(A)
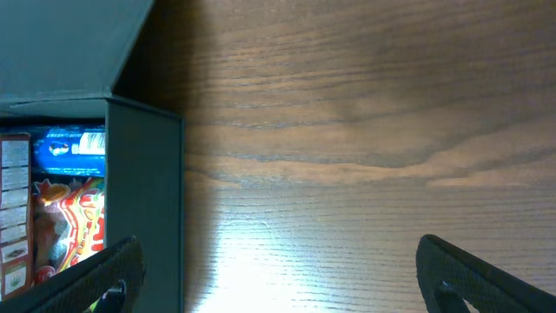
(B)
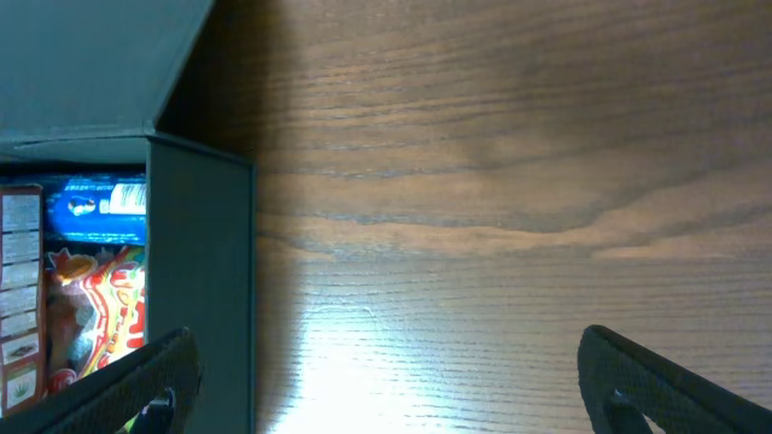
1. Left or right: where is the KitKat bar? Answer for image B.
Left
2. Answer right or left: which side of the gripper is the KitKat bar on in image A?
Left
